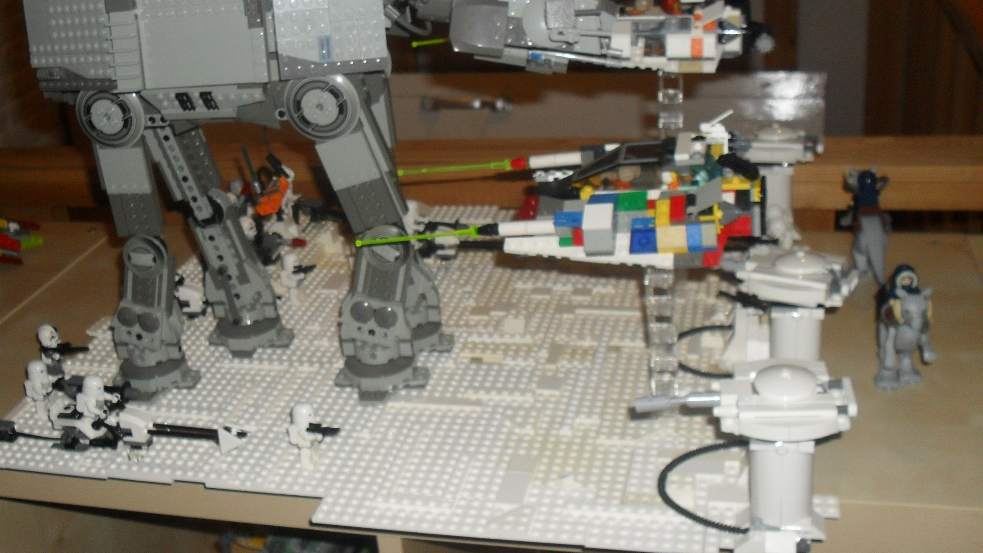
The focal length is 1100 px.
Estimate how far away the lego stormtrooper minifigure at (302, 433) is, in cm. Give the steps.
Endpoints: (292, 409), (312, 466)
Real size ≈ 3.7 cm
Size in the image = sqrt((312 - 292)^2 + (466 - 409)^2) = 60 px
Depth = focal length * real size / size in the image = 1100 * 3.7 / 60 = 67.8 cm
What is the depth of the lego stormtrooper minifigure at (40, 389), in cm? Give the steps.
Endpoints: (34, 359), (47, 419)
Real size ≈ 4.3 cm
Size in the image = sqrt((47 - 34)^2 + (419 - 359)^2) = 61 px
Depth = focal length * real size / size in the image = 1100 * 4.3 / 61 = 77.5 cm
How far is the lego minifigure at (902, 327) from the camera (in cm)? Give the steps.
Endpoints: (904, 264), (898, 388)
Real size ≈ 8.1 cm
Size in the image = sqrt((904 - 898)^2 + (388 - 264)^2) = 124 px
Depth = focal length * real size / size in the image = 1100 * 8.1 / 124 = 71.9 cm
